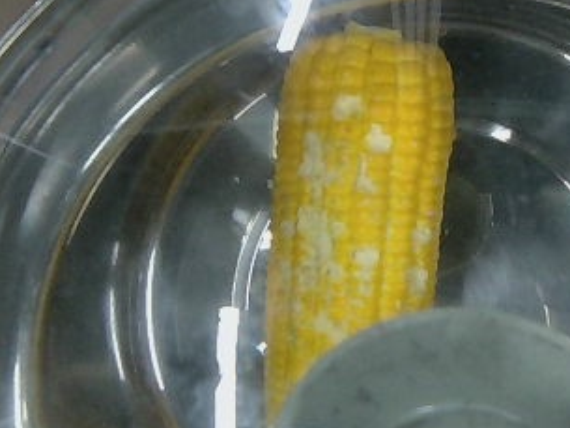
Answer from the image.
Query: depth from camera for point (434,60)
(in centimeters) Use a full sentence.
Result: The estimated depth of point (434,60) from the camera is 23 centimeters.
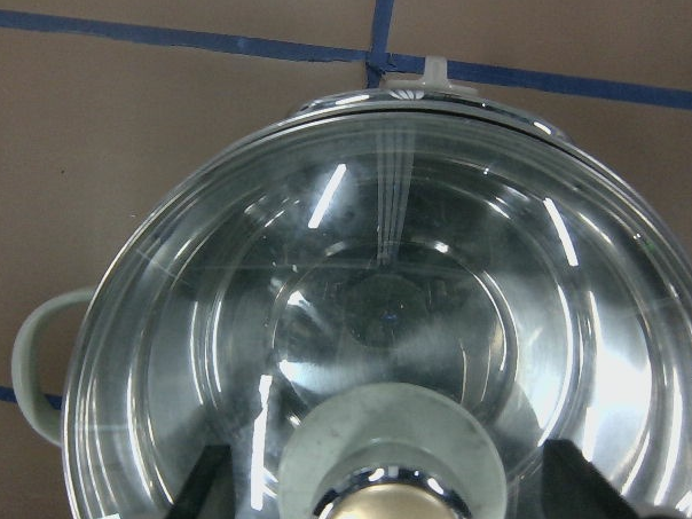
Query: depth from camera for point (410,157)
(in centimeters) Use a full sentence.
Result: The estimated depth of point (410,157) from the camera is 19 centimeters.
